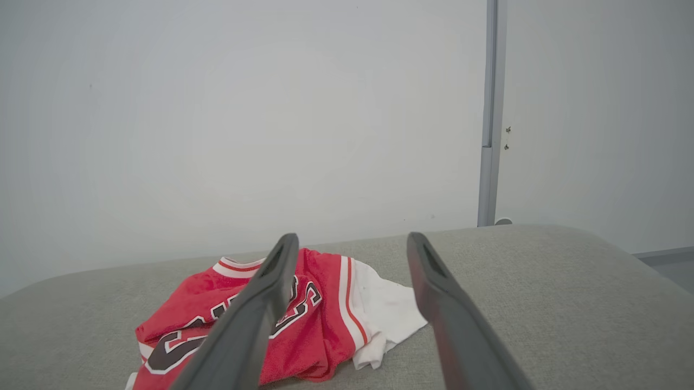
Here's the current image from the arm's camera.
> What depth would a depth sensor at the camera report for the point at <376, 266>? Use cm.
36.7 cm
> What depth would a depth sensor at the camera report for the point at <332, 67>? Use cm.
49.8 cm
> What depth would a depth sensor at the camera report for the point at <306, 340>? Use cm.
22.3 cm
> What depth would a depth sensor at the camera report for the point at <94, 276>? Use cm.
48.6 cm
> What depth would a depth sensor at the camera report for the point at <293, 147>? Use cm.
54.9 cm
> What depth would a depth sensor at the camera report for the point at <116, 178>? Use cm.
57.3 cm
